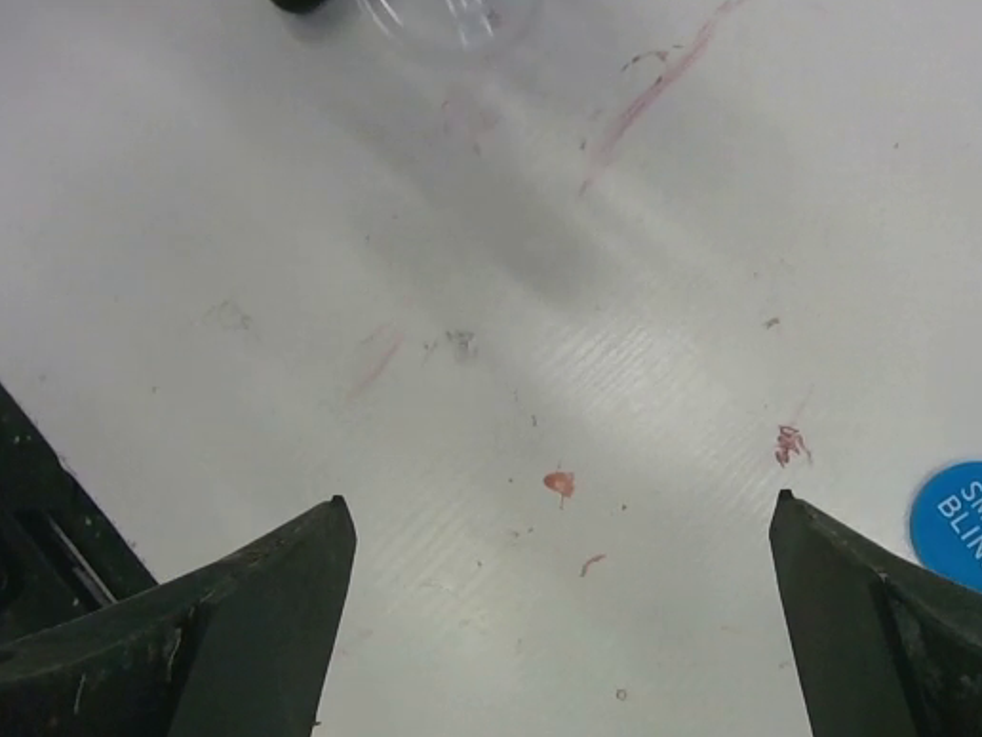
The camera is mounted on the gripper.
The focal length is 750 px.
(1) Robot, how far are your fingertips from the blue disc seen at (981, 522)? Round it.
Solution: From the fingertips, the distance to the blue disc seen at (981, 522) comes to 20 centimetres.
